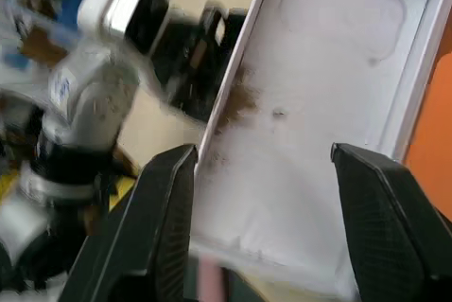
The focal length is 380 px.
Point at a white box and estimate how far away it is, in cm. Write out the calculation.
Position in the image: (337, 44)
Opposite edges: (244, 25), (416, 117)
Apparent size = sqrt((416 - 244)^2 + (117 - 25)^2) = 195 px
Actual size: about 9.8 cm
Distance from the camera = focal length * actual size / apparent size = 380 * 9.8 / 195 = 19.1 cm
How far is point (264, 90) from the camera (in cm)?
20.1
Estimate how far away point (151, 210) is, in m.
0.064
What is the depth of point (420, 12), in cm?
21.0
